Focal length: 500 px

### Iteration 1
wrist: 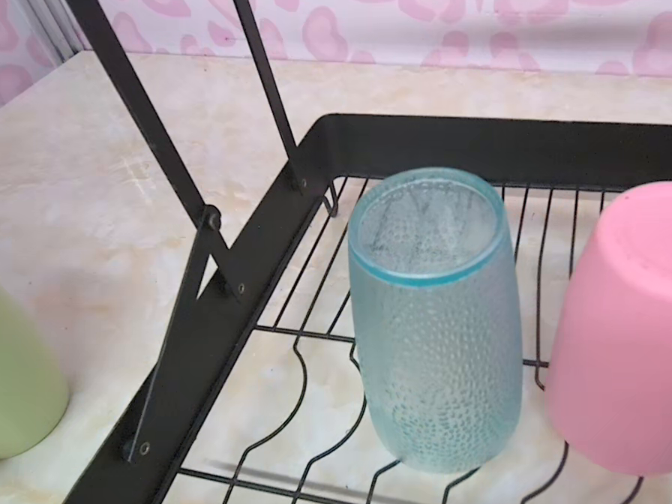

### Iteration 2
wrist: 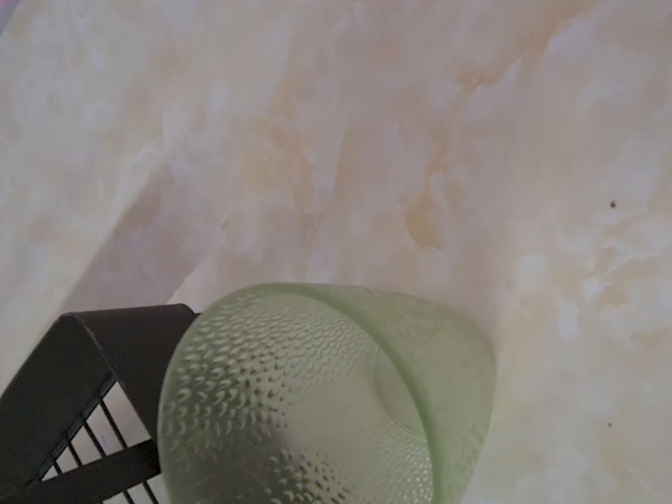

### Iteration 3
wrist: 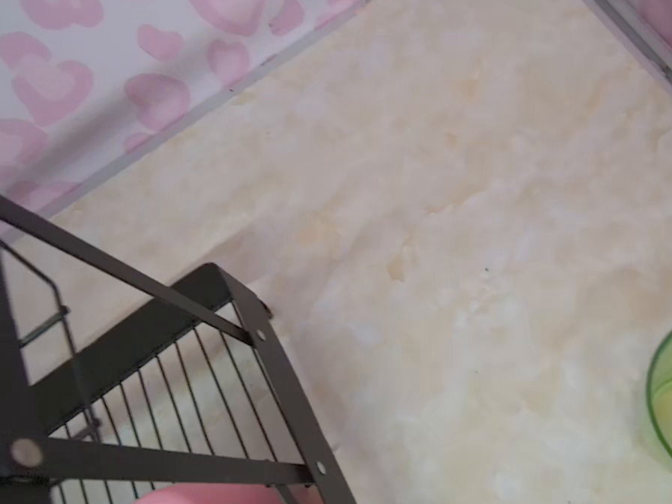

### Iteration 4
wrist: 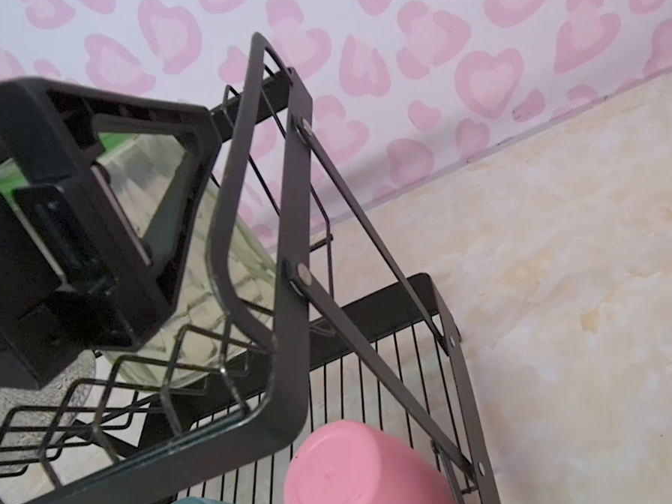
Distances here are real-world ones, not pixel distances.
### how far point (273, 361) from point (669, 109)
about 48.8 centimetres

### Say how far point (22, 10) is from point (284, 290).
about 51.8 centimetres

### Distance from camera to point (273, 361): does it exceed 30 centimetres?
nope

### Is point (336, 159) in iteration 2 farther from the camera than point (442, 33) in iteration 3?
nope

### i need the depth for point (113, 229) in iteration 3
about 52.1 centimetres

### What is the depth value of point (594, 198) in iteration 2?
about 16.7 centimetres

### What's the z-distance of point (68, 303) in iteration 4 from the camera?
about 15.3 centimetres

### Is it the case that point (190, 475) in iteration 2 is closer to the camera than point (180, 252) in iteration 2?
yep

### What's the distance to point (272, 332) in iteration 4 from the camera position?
about 15.0 centimetres

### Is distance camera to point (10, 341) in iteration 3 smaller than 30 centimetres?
yep

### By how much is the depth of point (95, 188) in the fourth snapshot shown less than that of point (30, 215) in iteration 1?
37.6 centimetres

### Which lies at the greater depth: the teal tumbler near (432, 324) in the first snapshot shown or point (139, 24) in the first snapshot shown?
point (139, 24) in the first snapshot shown

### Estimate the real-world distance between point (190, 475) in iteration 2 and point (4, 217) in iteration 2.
about 27.3 centimetres

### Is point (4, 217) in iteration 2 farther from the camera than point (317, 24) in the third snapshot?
nope

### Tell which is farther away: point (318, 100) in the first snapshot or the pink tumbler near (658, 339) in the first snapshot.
point (318, 100) in the first snapshot

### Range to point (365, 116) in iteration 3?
about 46.1 centimetres

